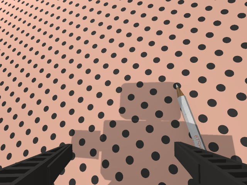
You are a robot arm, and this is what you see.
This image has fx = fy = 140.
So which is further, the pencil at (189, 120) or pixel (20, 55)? My answer is pixel (20, 55).
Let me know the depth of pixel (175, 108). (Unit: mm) 165 mm.
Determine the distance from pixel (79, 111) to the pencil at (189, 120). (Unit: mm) The distance is about 139 mm.
